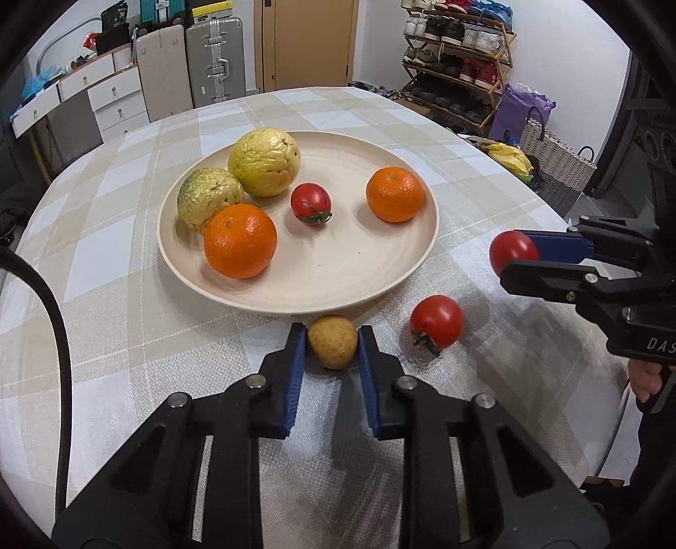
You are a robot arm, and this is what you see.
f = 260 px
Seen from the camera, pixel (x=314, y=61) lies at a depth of 2160 mm.
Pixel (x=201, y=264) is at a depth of 145 mm.
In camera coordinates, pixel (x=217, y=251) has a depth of 118 mm.
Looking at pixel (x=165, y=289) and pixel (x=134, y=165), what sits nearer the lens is pixel (x=165, y=289).
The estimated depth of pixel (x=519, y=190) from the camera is 252 mm.
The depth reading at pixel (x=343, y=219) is 178 mm.
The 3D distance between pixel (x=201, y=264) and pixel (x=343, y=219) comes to 99 mm.
